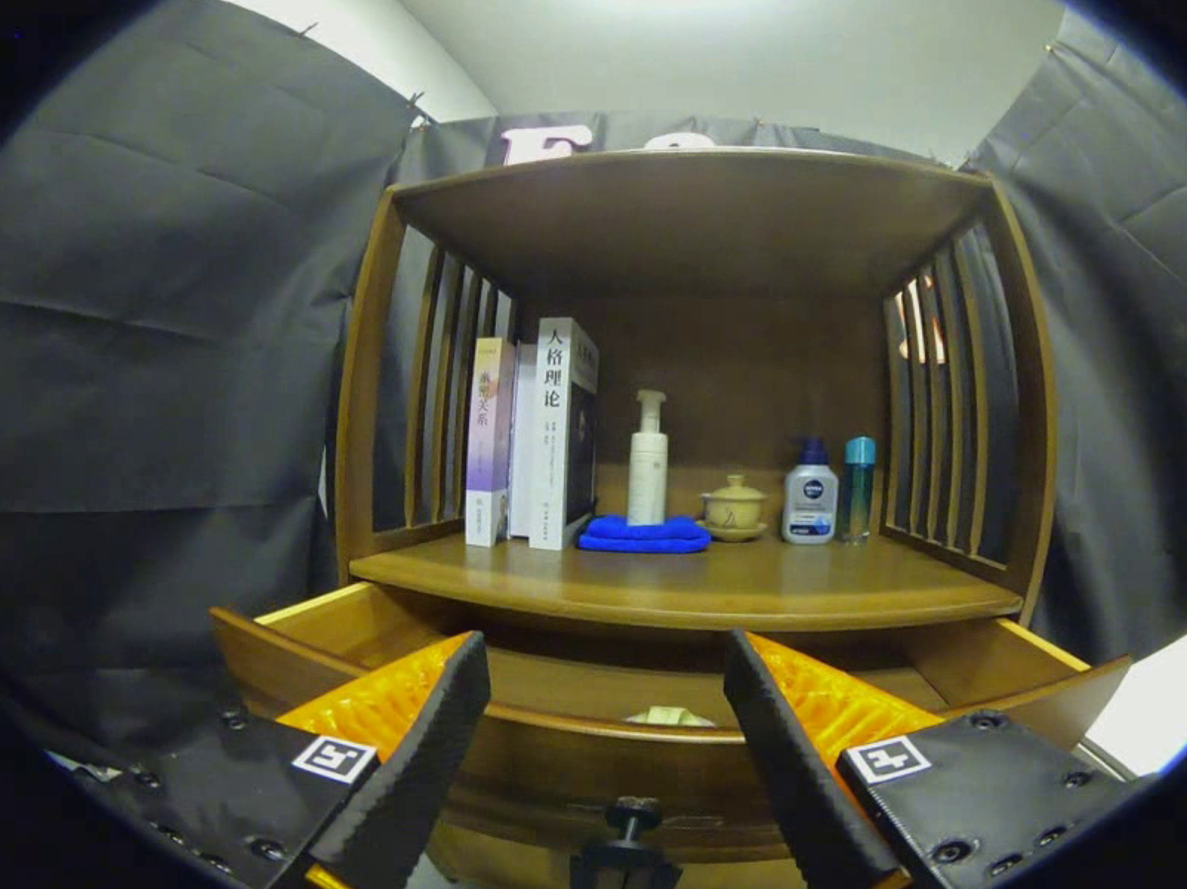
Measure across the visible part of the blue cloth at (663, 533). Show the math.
Actual size ≈ 12.7 cm
Endpoints: (582, 533), (708, 533)
Size in the image = 708 - 582 = 126 px
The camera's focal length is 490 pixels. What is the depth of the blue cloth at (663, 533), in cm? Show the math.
Depth = focal length · actual size / size in the image = 490 · 12.7 / 126 = 49.4 cm
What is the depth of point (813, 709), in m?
0.093
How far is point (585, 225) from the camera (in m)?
0.444
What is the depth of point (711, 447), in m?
0.639
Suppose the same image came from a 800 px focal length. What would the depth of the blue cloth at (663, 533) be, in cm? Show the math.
Depth = focal length · actual size / size in the image = 800 · 12.7 / 126 = 80.6 cm
